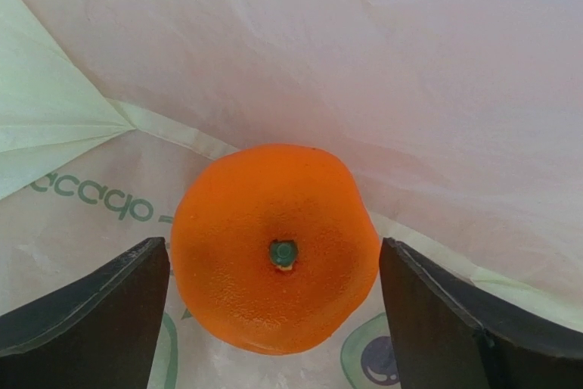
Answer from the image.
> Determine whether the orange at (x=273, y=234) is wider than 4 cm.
Yes
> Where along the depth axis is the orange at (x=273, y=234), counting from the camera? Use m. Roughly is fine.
Close to 0.15 m.
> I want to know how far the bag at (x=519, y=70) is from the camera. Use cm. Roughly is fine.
That's 21 cm.
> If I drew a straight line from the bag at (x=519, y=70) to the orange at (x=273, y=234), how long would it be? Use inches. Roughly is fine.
Straight line: 6 in.
